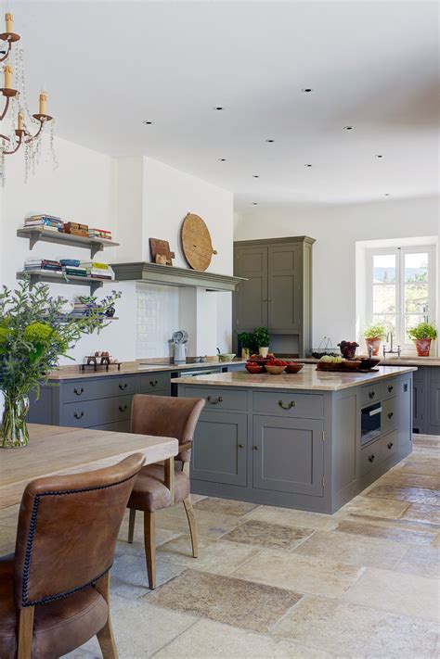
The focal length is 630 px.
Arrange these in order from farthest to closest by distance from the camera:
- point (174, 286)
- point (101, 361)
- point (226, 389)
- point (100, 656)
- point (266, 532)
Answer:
point (174, 286)
point (101, 361)
point (226, 389)
point (266, 532)
point (100, 656)

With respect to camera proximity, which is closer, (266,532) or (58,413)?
(266,532)

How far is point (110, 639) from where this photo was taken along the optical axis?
6.52ft

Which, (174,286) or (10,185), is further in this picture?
(174,286)

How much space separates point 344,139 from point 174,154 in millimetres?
1634

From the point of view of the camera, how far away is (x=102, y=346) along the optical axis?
5984mm

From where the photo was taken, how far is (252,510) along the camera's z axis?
4121 millimetres

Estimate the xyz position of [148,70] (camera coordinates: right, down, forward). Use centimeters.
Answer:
(-48, -173, 421)

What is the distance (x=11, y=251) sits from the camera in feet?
16.6

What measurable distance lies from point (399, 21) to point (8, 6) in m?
2.13

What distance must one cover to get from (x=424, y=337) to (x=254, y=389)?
4.36 metres

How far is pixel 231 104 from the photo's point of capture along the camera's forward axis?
4797mm

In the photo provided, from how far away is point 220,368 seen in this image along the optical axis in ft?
22.9

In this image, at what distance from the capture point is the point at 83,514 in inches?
64.7

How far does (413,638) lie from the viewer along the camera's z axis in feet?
7.88

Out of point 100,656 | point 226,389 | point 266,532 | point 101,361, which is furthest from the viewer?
point 101,361

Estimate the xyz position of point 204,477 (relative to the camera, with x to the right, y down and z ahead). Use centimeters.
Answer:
(-11, 105, 449)

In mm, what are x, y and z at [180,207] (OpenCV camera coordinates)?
(-424, -1318, 6801)

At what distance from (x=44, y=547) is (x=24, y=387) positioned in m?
0.87

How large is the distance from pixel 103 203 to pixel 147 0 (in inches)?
116

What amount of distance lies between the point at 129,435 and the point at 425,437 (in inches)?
214

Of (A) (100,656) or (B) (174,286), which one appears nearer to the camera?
(A) (100,656)

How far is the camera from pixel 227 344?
876 centimetres
